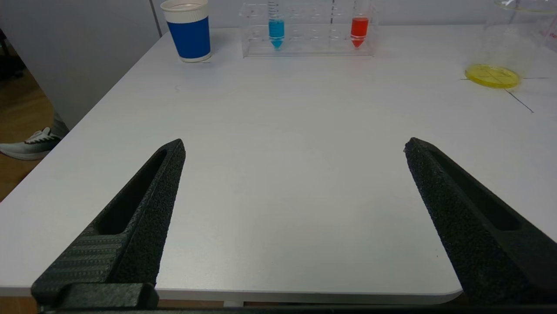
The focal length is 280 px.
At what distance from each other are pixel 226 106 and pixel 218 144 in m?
0.084

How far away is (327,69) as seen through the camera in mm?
476

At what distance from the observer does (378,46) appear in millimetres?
549

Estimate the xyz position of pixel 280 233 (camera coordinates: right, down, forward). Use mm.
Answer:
(4, 68, 243)

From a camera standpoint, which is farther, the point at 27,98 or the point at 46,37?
the point at 27,98

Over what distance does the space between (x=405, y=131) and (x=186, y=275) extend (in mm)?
289

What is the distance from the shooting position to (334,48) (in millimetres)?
530

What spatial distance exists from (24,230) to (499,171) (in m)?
0.466

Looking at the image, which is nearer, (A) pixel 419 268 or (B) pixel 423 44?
(A) pixel 419 268

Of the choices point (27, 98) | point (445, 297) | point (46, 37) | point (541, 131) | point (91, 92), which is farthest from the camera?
point (27, 98)

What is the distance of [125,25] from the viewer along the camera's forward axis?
0.694 m

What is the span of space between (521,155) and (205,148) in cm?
35.4

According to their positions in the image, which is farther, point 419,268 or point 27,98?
point 27,98

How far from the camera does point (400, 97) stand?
15.94 inches

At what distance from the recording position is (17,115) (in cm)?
173.7

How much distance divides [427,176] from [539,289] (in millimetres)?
48

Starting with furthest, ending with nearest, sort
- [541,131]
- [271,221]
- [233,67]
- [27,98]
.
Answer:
[27,98] → [233,67] → [541,131] → [271,221]

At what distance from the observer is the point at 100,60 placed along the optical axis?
77.8 centimetres

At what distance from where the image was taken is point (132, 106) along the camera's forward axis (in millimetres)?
410

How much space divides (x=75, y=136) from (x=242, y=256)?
11.28 inches

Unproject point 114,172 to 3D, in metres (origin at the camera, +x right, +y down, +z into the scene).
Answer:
(-0.178, 0.020, 0.307)

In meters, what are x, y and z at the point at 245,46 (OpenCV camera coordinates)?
(-0.057, -0.207, 0.536)

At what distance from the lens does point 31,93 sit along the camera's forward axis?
1.925m
